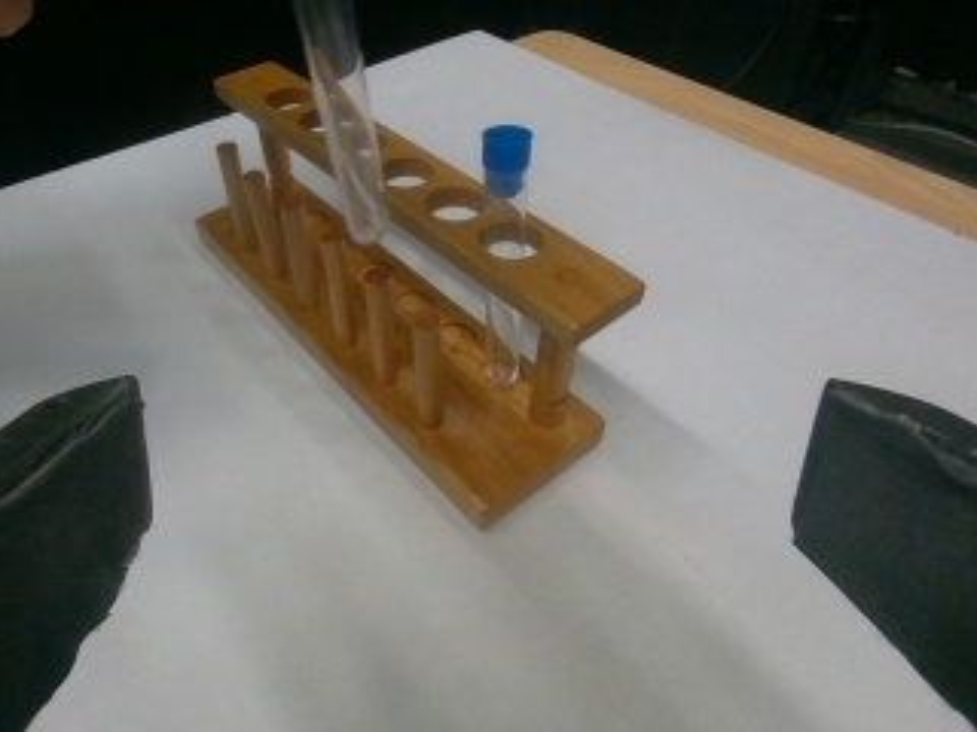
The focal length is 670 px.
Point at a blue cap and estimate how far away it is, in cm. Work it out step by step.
Position in the image: (508, 138)
Edges: (506, 126), (506, 196)
Apparent size = 196 - 126 = 70 px
Actual size ~ 2.2 cm
Depth = focal length * actual size / apparent size = 670 * 2.2 / 70 = 21.1 cm
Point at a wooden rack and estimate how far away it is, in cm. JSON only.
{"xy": [490, 434], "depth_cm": 26.4}
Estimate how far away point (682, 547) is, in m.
0.24
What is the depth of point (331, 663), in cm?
21.9
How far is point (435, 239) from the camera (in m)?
0.24
